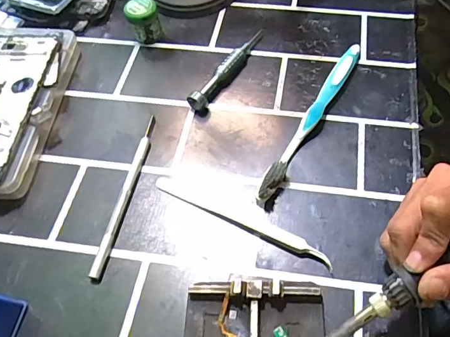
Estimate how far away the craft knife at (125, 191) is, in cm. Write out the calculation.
Edge pixels: (154, 118), (93, 281)
Real span across the line of sight ~ 13.8 cm
Span in pixels = sqrt((154 - 93)**2 + (281 - 118)**2) = 174 px
Focal length ~ 430 px
Distance = focal length * real span / span in pixels = 430 * 13.8 / 174 = 34.1 cm
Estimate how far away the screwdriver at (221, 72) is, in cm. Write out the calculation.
Edge pixels: (262, 33), (190, 108)
Real span across the line of sight ~ 9.9 cm
Span in pixels = sqrt((262 - 190)**2 + (108 - 33)**2) = 104 px
Distance = focal length * real span / span in pixels = 430 * 9.9 / 104 = 40.9 cm
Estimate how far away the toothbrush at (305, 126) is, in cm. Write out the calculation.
Edge pixels: (359, 45), (257, 204)
Real span across the line of sight ~ 16.2 cm
Span in pixels = sqrt((359 - 257)**2 + (204 - 45)**2) = 189 px
Distance = focal length * real span / span in pixels = 430 * 16.2 / 189 = 36.9 cm
